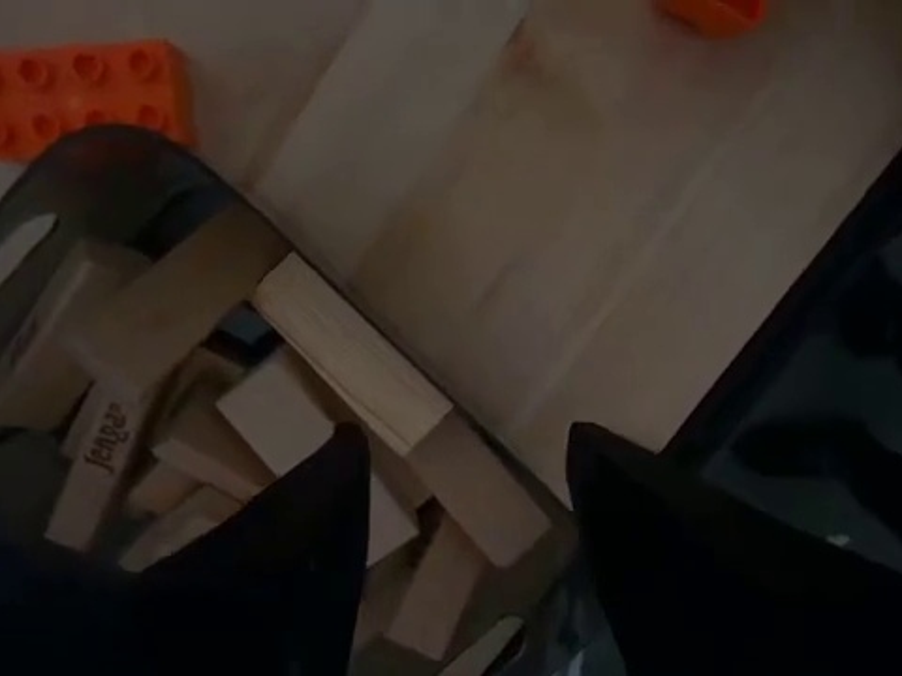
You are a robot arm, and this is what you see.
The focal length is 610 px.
Query: If only the right half of the picture were kept, would the small red-orange block seen at (x=44, y=92) be cropped out?
Result: yes
Query: If the image were spun half a turn in its own plane, would the wooden block seen at (x=344, y=348) lie to the left or right of the small red-orange block seen at (x=44, y=92)?
Result: left
Query: Cropping in from just one edge, from which edge, top or bottom, would the wooden block seen at (x=344, y=348) survive longer than the small red-orange block seen at (x=44, y=92)?
Result: top
